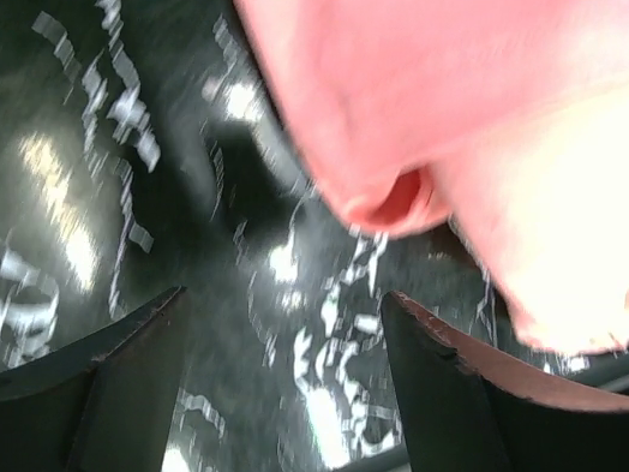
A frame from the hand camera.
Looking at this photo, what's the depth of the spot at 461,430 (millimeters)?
86 millimeters
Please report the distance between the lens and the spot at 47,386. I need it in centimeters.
7.0 centimeters
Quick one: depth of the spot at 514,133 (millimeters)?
146 millimeters
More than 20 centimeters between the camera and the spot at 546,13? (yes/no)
no
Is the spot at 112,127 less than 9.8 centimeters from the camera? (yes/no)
no
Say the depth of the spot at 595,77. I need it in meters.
0.135 meters
